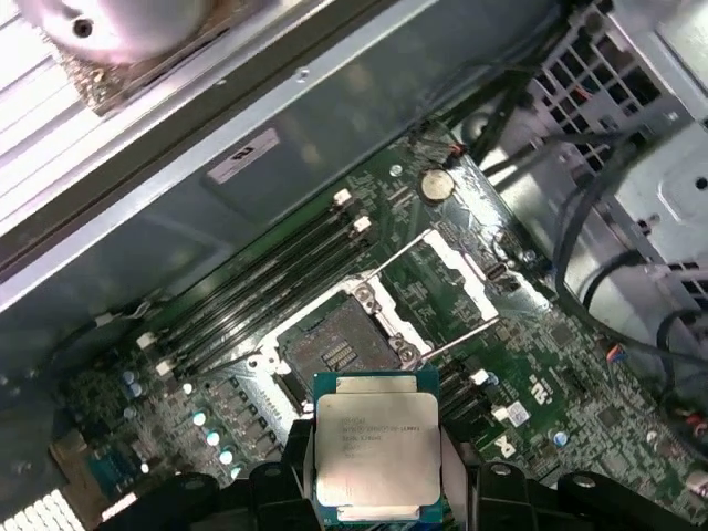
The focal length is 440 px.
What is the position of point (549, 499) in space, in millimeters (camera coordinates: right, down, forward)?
(49, 57, 108)

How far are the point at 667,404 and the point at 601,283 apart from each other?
8.2 centimetres

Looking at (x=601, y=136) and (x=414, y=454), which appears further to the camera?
(x=601, y=136)

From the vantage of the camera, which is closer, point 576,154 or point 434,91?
point 434,91

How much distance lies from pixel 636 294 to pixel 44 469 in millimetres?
372

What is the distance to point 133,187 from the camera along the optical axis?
133mm

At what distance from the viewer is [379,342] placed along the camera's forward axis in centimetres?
27.2

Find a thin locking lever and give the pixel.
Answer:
(459,337)

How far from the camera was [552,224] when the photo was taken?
293 millimetres

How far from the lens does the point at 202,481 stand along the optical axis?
0.105 meters

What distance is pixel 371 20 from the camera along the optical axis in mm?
135

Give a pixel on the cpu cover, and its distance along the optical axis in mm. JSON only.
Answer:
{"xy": [472, 285], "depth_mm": 278}

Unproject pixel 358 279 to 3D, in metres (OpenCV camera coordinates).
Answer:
(0.005, 0.006, 0.276)

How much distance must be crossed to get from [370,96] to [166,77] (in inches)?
7.59

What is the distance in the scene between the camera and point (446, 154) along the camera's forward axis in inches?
11.16

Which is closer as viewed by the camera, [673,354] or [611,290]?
[673,354]

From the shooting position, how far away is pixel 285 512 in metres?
0.094

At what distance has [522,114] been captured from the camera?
0.302 metres

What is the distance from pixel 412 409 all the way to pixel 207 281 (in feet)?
0.567
